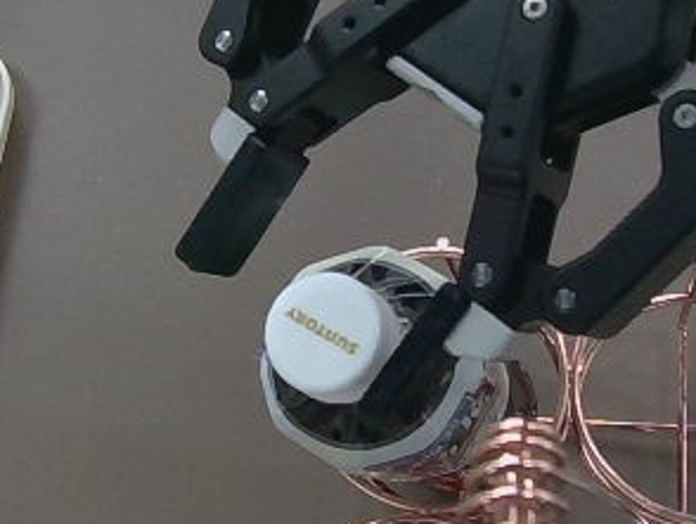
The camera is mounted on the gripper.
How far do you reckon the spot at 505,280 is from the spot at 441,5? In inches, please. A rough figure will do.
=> 2 inches
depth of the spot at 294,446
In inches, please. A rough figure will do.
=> 19 inches
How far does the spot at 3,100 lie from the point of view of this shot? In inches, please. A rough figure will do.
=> 21 inches
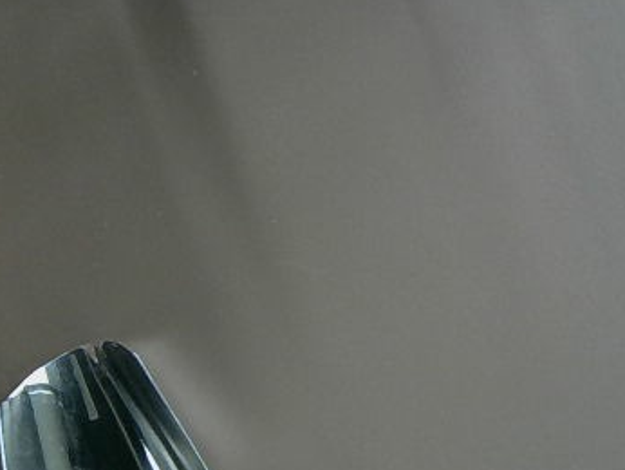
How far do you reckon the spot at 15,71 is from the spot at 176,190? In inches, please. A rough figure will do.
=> 4 inches
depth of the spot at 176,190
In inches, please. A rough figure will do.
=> 16 inches
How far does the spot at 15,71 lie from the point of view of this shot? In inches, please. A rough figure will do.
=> 16 inches
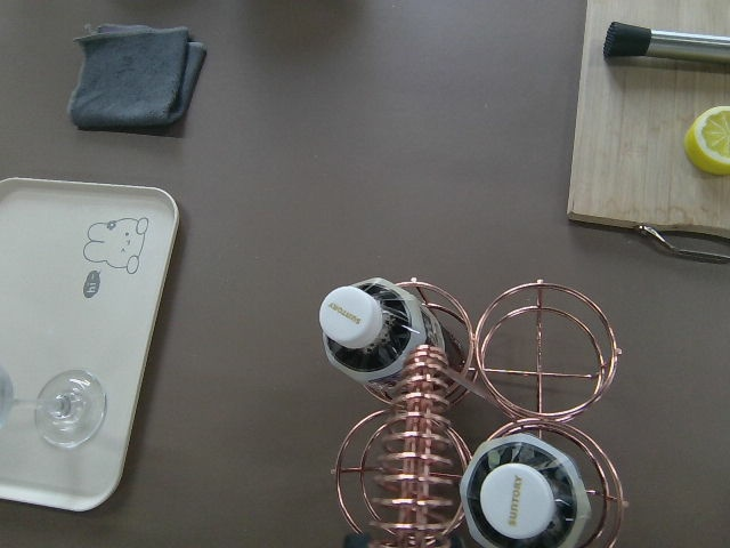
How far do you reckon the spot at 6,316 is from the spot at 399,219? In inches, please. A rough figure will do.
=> 16 inches
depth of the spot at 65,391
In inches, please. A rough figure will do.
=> 20 inches
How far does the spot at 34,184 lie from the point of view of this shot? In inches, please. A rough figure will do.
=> 23 inches
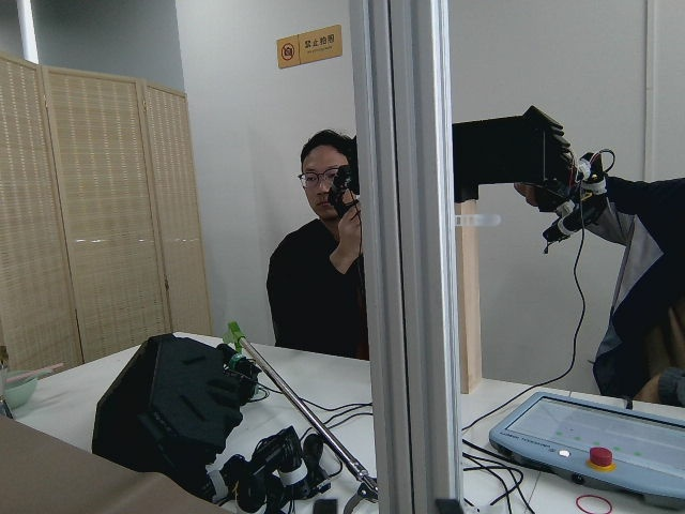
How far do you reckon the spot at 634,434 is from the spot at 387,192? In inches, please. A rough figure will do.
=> 27 inches
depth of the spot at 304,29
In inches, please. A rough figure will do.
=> 101 inches
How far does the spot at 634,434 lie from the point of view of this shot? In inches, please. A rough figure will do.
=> 30 inches
